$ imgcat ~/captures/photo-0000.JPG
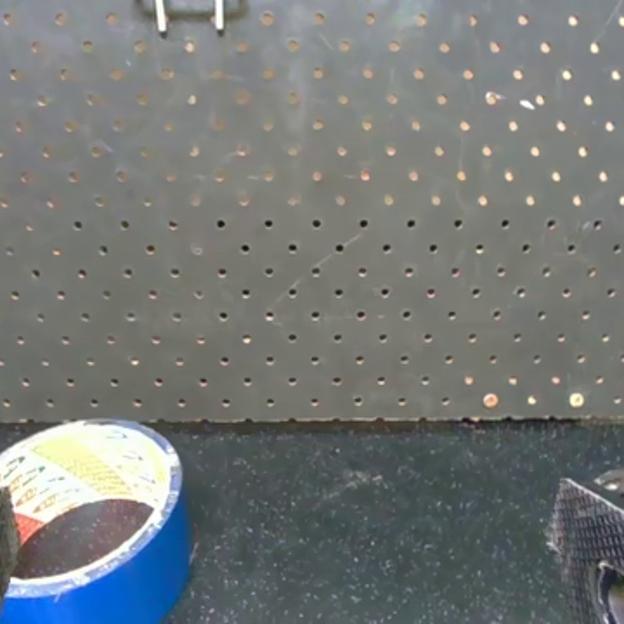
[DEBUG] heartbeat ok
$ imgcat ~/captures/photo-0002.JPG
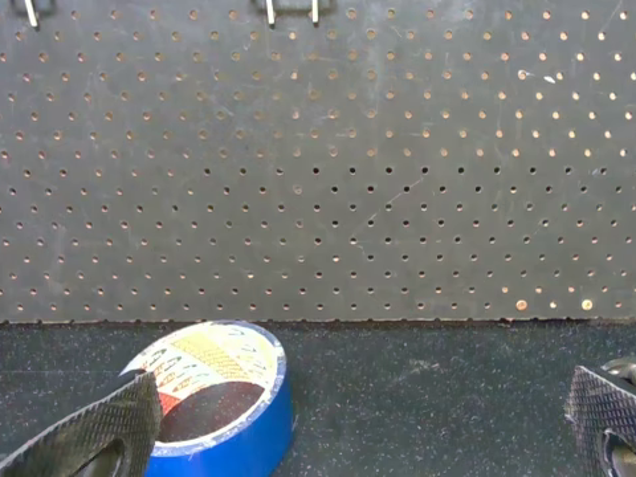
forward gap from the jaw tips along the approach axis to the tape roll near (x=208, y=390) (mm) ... 121
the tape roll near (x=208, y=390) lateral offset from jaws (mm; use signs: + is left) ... 101
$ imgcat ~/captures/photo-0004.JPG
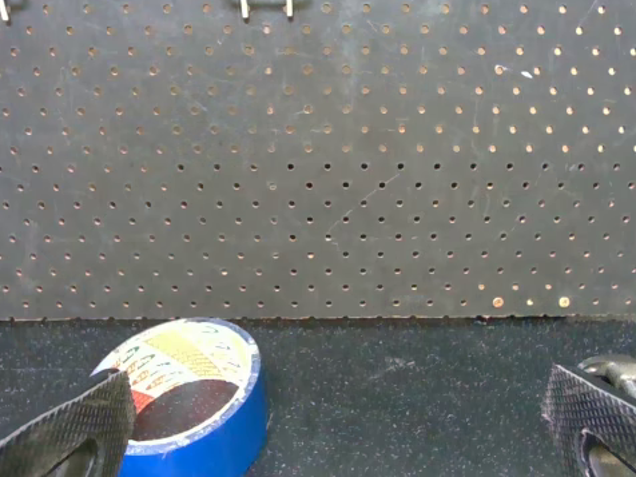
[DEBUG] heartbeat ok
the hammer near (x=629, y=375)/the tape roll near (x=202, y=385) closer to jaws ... tape roll
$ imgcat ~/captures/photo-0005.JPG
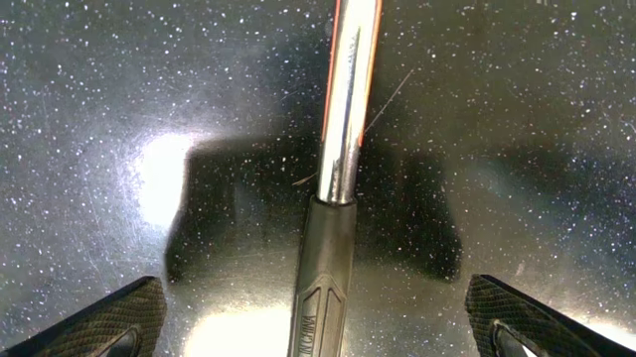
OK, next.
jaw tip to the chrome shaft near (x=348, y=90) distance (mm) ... 57
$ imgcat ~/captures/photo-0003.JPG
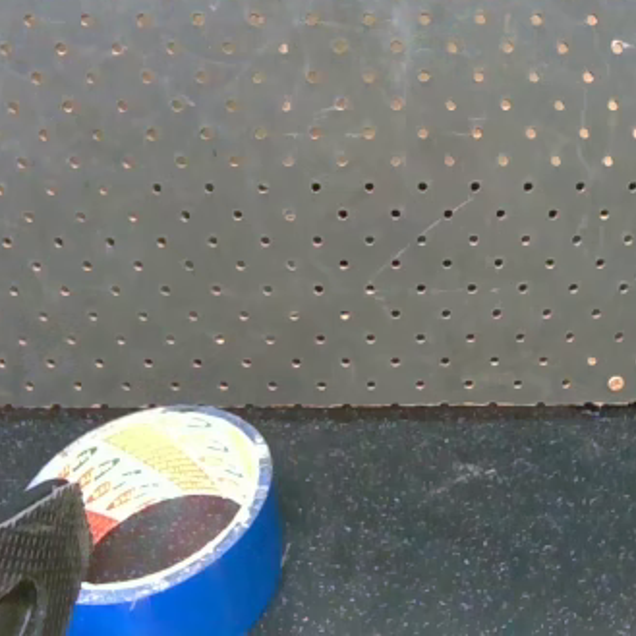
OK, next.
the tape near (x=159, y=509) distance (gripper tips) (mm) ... 209
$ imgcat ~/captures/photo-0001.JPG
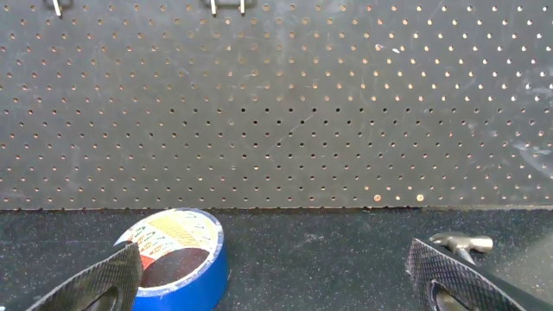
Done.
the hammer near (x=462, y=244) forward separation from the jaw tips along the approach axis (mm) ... 130
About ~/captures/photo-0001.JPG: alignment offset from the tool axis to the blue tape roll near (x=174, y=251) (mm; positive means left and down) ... (101, 136)
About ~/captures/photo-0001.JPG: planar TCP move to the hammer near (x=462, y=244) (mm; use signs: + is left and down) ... (-179, 129)
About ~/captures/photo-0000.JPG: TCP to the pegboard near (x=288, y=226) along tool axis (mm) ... 218
